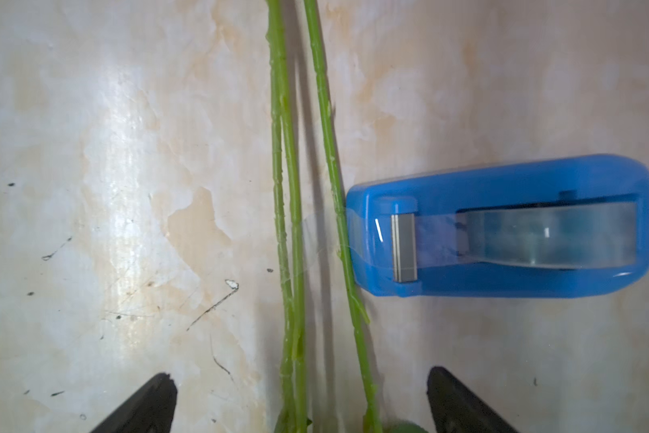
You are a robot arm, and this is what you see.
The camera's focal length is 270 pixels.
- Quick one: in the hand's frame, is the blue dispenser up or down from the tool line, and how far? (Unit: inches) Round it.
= 2 up
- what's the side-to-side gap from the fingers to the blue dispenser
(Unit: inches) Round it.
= 3 to the right
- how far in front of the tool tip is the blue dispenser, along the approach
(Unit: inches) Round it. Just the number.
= 1
